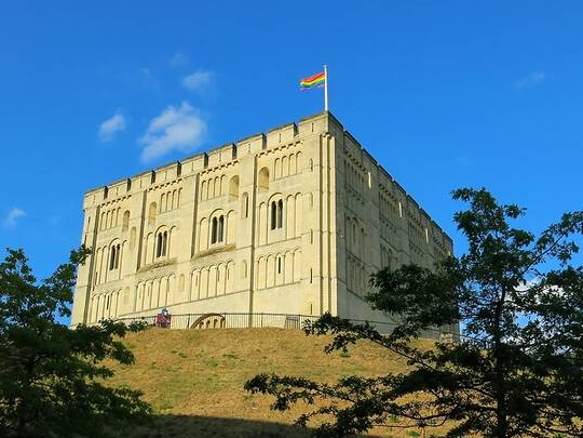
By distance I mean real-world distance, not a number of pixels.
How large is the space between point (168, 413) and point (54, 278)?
872 cm

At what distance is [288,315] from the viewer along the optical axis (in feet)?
143

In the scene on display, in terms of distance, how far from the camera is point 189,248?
5266 centimetres

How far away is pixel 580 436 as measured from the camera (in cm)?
1099

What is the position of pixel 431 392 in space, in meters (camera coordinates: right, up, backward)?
(2.34, -2.89, -12.20)

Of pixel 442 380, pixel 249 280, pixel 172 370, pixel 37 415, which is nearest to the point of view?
pixel 442 380

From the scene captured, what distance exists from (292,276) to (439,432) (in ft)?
84.3

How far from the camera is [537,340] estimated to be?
38.3 feet

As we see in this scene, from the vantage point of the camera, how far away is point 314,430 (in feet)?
42.5

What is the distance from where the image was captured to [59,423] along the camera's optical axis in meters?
13.7

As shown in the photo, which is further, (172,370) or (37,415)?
(172,370)

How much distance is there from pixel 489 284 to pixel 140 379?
62.3 ft

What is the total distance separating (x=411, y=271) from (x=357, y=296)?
35.1 meters

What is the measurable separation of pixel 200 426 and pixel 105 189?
42.9 metres

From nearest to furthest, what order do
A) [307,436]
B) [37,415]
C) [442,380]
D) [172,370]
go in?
[442,380], [37,415], [307,436], [172,370]

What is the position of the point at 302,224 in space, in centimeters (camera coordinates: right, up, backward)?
(73, -35, -4743)

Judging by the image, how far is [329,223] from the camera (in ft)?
153

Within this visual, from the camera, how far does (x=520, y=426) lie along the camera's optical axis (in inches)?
440

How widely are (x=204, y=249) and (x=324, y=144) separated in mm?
11614

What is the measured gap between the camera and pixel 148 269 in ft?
179

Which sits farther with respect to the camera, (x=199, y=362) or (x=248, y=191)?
(x=248, y=191)

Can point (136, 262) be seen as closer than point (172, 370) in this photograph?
No

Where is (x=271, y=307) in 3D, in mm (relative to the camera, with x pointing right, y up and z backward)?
(-1278, -5649, -46369)
